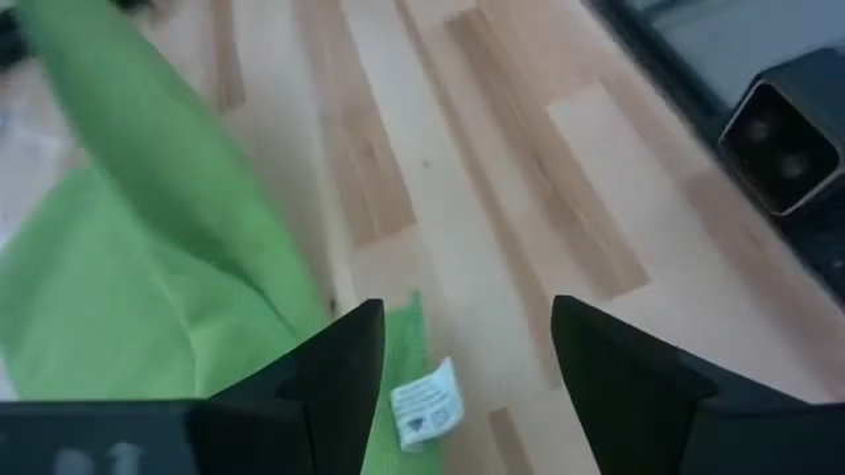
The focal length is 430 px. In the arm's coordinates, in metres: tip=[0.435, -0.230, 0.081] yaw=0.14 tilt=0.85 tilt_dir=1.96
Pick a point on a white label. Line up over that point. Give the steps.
White label: pixel (425, 404)
Where the gripper would land: (505, 372)
Gap right in the picture ≈ -0.022 m
Gap up in the picture ≈ -0.017 m
Picture right, in the arm's axes = (cos(yaw), sin(yaw)) = (cos(0.14), sin(0.14)) = (0.990, 0.140)
Picture up, in the arm's axes = (-sin(yaw), cos(yaw)) = (-0.140, 0.990)
Move = gap right · picture right + gap up · picture up = -0.022 · (0.990, 0.140) + (-0.017) · (-0.140, 0.990) = (-0.019, -0.020) m
Goal = tip + move = (0.435, -0.230) + (-0.019, -0.020) = (0.416, -0.250) m
Length of the move = √((-0.019)² + (-0.020)²) = 0.028 m
Lined up already (within 0.02 m)? 0.028 ≥ 0.02, so no
